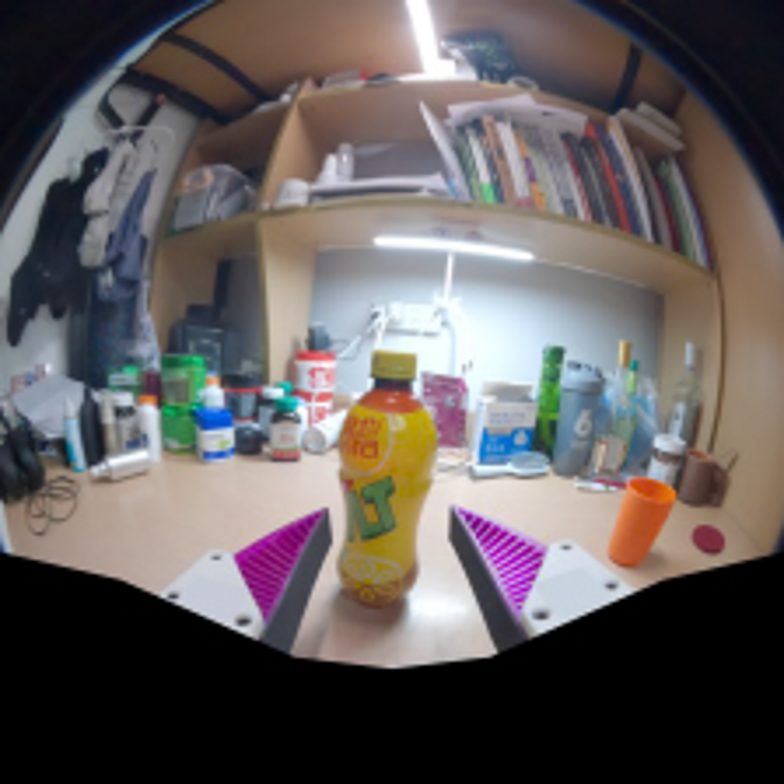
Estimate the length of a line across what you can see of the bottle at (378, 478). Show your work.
Real size ≈ 5.7 cm
Opposite edges: (340, 478), (427, 480)
Size in the image = √((427 − 340)² + (480 − 478)²) = 87 px
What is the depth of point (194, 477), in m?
0.387
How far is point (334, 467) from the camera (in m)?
0.513
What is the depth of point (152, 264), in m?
0.537
